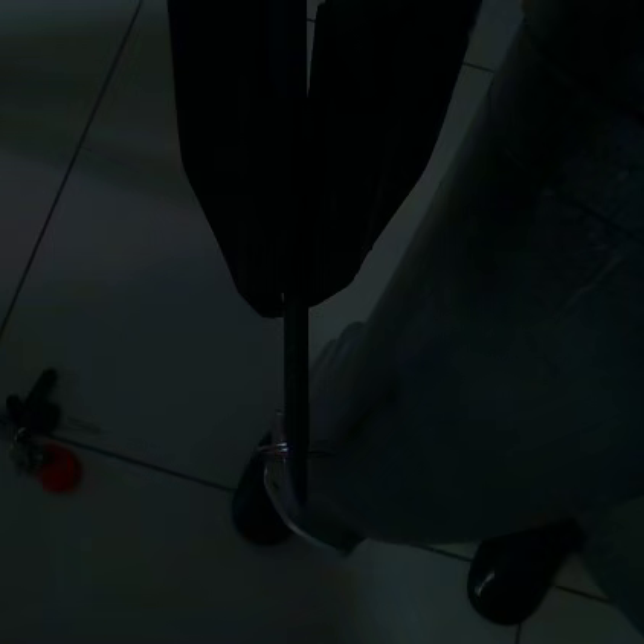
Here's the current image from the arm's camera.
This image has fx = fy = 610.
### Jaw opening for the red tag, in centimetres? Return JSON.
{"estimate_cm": 3.6}

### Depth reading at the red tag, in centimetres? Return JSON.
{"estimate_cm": 55.6}

